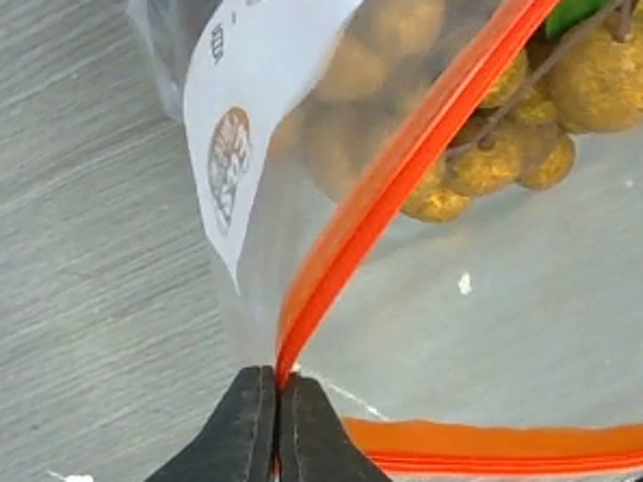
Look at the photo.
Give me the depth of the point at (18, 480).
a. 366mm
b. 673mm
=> a
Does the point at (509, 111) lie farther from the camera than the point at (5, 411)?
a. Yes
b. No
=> b
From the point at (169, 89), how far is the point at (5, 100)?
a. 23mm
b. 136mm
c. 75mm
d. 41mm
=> c
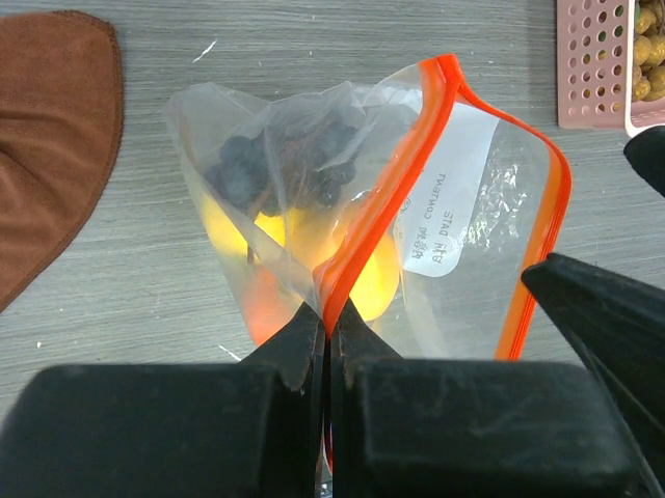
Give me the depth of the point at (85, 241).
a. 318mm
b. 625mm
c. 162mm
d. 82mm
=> a
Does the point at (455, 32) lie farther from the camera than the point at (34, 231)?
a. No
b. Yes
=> b
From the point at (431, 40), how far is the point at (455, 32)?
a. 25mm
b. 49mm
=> a
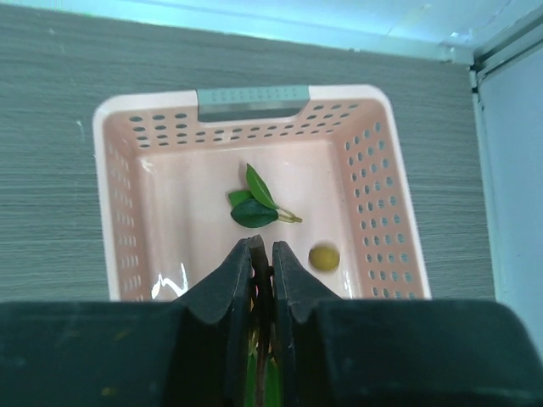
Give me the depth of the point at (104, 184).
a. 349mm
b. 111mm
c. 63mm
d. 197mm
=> d
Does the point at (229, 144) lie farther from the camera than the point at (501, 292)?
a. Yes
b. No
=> b
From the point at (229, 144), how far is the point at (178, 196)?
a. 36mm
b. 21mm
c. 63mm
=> c
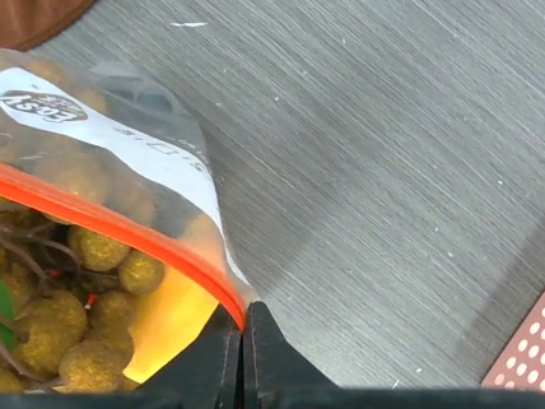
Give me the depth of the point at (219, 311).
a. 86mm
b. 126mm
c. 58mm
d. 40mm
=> b
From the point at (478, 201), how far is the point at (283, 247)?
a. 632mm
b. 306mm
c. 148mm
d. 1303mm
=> c
